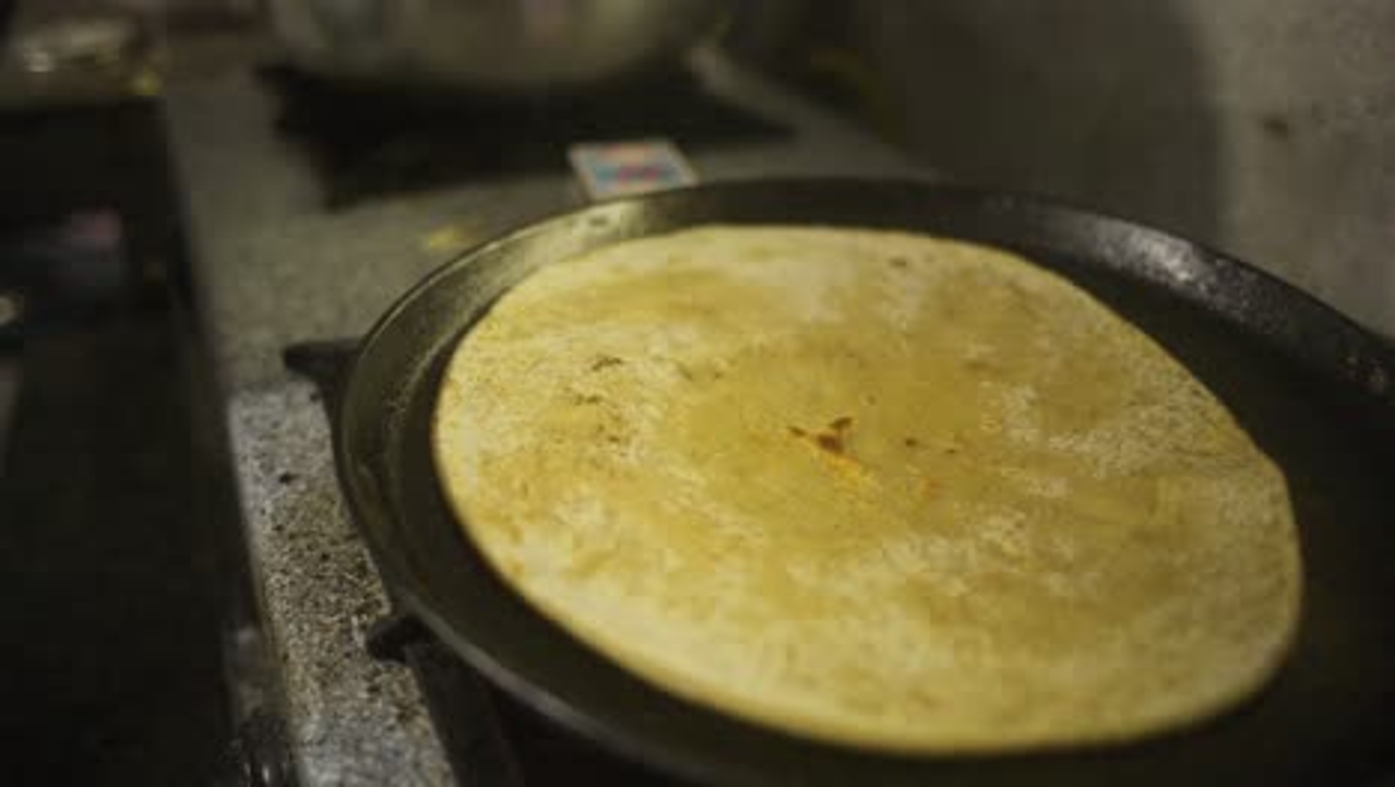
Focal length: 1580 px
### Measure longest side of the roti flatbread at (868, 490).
21.0 cm

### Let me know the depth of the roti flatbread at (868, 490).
38.0 cm

